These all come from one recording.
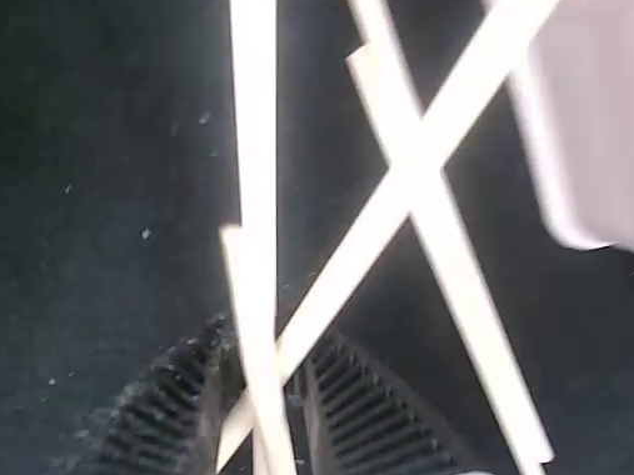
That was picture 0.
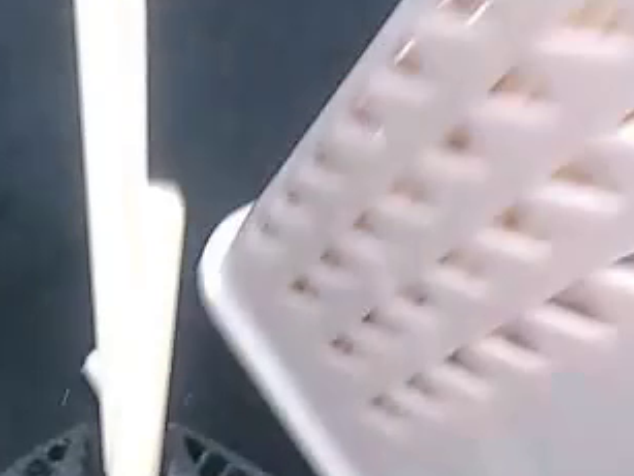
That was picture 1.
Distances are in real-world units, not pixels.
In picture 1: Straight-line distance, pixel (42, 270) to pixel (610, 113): 13.6 centimetres.
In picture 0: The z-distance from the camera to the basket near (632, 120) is 13.5 centimetres.
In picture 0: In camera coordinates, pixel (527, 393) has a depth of 19.1 centimetres.
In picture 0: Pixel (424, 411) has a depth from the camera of 9.8 centimetres.
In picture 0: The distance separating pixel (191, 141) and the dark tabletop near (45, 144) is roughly 3.7 centimetres.
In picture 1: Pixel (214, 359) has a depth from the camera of 22.7 centimetres.
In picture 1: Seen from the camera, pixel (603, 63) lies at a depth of 13.3 centimetres.
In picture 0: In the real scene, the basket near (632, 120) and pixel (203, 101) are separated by 10.6 centimetres, point to point.
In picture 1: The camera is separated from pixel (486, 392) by 17.9 centimetres.
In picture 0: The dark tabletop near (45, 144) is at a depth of 14.7 centimetres.
